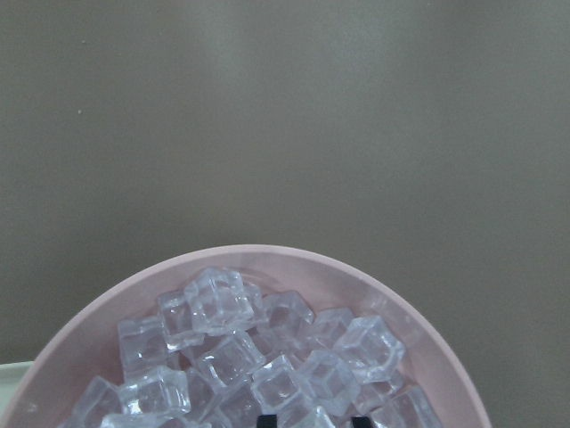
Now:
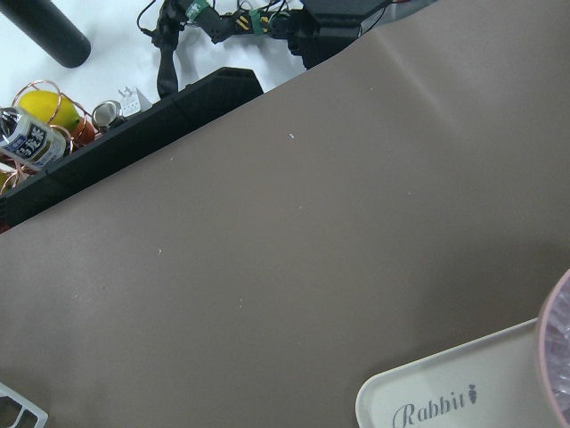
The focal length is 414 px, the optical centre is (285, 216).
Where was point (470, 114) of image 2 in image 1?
[202, 34]
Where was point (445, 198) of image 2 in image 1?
[111, 139]
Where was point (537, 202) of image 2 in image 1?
[234, 183]
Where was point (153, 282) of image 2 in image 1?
out of view
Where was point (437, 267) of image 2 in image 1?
[49, 237]
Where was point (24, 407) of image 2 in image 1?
out of view
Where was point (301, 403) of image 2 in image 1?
out of view
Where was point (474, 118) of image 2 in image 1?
[204, 41]
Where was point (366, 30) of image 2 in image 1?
out of view
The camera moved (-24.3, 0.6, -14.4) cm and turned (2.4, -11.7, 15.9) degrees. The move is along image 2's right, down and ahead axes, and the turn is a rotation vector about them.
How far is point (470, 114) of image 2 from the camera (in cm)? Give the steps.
In image 1: (202, 34)
Lens distortion: small
Without the rotation = (202, 34) rotated by (-2.4, 11.7, -15.9) degrees = (245, 76)
Disparity in x = 245 - 470 = -225 px
Pixels from centre = 245 - 285 = -40 px
Depth = (focal length × move right - pixels from centre × move ahead) / disparity = (414 × (-24.3) - (-40) × (-14.4)) / (-225) = (-10060.2 - 576) / (-225) = -10636.2 / (-225) = 47.3 cm
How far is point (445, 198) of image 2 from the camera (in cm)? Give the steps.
In image 1: (111, 139)
Lens distortion: small
Without the rotation = (111, 139) rotated by (-2.4, 11.7, -15.9) degrees = (193, 197)
Disparity in x = 193 - 445 = -252 px
Pixels from centre = 193 - 285 = -92 px
Depth = (focal length × move right - pixels from centre × move ahead) / disparity = (414 × (-24.3) - (-92) × (-14.4)) / (-252) = (-10060.2 - 1324.8) / (-252) = -11385 / (-252) = 45.2 cm
